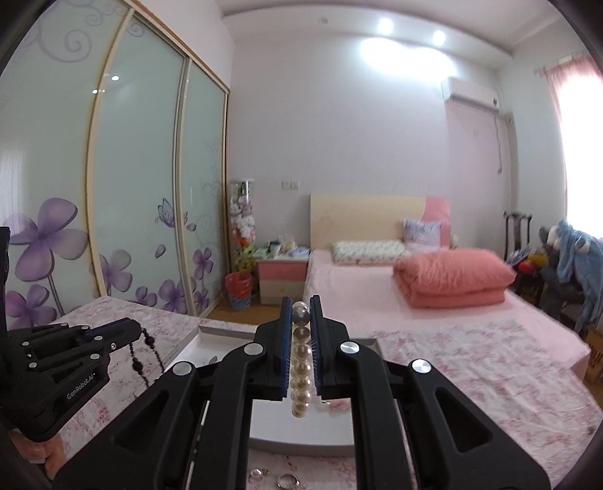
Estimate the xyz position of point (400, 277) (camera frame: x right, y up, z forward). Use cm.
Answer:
(64.0, -21.4, 139.8)

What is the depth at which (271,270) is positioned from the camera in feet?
6.719

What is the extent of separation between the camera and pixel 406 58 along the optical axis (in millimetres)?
1825

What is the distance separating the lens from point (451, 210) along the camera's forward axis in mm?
2130

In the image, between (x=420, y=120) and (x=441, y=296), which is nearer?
(x=441, y=296)

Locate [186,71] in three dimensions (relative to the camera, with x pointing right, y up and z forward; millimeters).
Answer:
(-885, 1336, 1255)

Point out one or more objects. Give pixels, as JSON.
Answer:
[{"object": "dark bead string", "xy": [145, 352]}]

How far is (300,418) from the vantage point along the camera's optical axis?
228mm

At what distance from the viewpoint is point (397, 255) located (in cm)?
175.2

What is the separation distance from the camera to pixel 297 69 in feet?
6.548

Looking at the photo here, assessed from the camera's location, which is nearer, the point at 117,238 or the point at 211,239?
the point at 117,238

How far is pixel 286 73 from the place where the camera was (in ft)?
6.612

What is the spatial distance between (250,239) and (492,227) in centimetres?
280.5

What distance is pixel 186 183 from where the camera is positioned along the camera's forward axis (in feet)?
5.175

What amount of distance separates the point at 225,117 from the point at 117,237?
1767mm

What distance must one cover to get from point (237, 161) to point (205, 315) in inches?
60.83

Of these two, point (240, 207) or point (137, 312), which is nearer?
point (137, 312)

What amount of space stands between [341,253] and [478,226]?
1785mm
